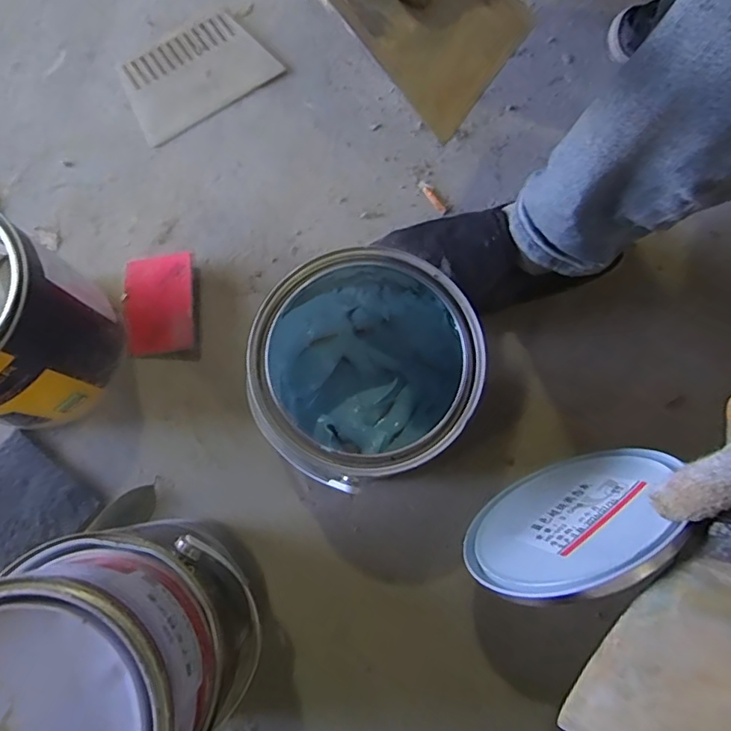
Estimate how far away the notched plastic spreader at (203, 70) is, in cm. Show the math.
Edges: (132, 111), (256, 39)
True size ≈ 15.8 cm
Size in the image = sqrt((256 - 132)^2 + (111 - 39)^2) = 143 px
Focal length ≈ 520 px
Depth = focal length * true size / size in the image = 520 * 15.8 / 143 = 57.5 cm
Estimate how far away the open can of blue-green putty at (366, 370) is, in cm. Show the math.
Edges: (352, 247), (352, 495)
True size ≈ 20.1 cm
Size in the image = 495 - 247 = 248 px
Depth = focal length * true size / size in the image = 520 * 20.1 / 248 = 42.1 cm
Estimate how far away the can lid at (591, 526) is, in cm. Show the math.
Edges: (463, 558), (691, 526)
True size ≈ 15.0 cm
Size in the image = sqrt((691 - 463)^2 + (558 - 526)^2) = 230 px
Depth = focal length * true size / size in the image = 520 * 15.0 / 230 = 33.9 cm
